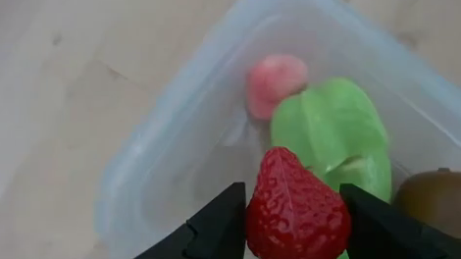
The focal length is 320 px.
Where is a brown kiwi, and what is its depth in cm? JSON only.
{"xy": [447, 204], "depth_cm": 12.9}
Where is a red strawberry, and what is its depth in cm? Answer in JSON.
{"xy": [294, 226], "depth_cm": 8.2}
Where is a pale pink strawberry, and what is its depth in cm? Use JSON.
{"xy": [278, 82], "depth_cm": 14.0}
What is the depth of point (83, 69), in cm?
15.2
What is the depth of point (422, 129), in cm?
17.9
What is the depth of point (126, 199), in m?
0.152
